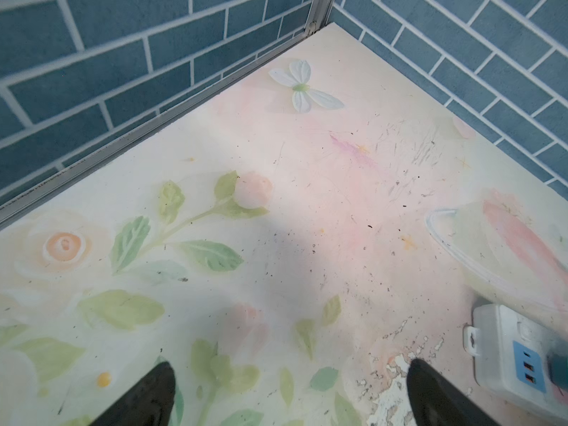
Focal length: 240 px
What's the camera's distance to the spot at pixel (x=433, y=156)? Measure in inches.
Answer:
15.5 inches
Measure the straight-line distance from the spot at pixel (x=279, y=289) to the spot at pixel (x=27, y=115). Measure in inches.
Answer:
10.2 inches
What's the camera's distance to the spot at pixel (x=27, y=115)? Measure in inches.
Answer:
8.5 inches
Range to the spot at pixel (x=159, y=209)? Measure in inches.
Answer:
9.0 inches
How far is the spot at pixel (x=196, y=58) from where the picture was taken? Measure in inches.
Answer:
13.4 inches
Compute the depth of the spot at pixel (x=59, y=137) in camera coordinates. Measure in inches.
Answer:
9.7 inches
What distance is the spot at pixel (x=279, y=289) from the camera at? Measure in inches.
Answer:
8.7 inches
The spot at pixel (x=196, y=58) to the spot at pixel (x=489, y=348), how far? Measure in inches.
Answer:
18.5 inches
